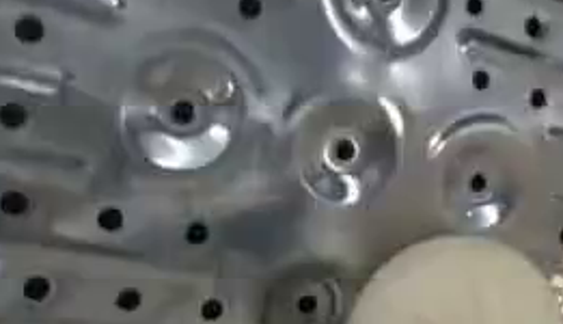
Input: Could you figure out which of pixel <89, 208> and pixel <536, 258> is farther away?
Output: pixel <536, 258>
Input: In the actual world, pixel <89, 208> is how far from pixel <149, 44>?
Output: 4.9 cm
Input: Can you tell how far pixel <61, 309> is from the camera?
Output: 21.3 cm
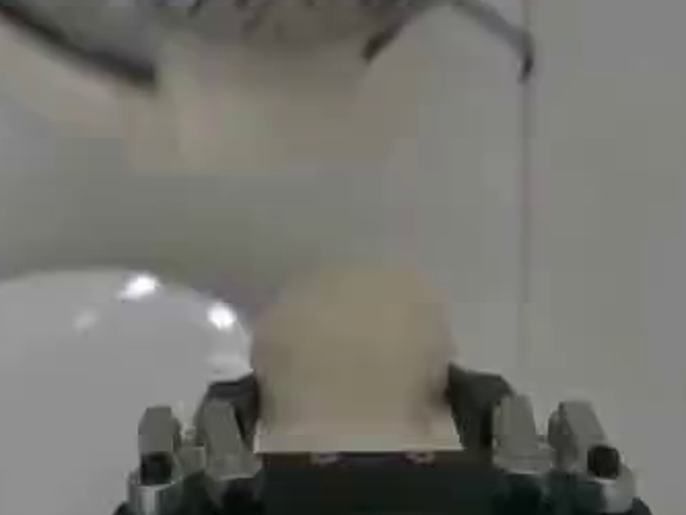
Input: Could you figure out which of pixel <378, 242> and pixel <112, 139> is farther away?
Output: pixel <378, 242>
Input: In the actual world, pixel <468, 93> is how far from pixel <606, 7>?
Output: 19.0 cm
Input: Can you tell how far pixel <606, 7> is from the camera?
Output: 61.9 cm
